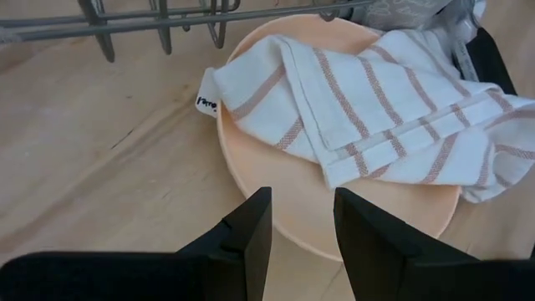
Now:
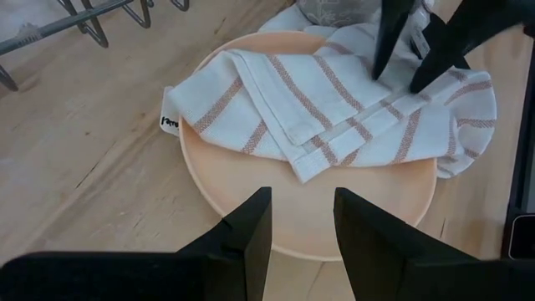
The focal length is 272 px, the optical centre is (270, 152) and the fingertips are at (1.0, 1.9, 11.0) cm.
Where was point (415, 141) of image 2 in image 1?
[447, 165]
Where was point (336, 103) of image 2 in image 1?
[376, 112]
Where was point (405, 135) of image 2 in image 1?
[437, 157]
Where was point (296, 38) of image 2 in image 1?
[343, 31]
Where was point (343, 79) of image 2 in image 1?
[385, 89]
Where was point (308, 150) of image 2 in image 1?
[340, 157]
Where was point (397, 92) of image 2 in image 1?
[437, 112]
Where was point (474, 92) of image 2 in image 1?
[518, 120]
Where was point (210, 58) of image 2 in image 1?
[254, 38]
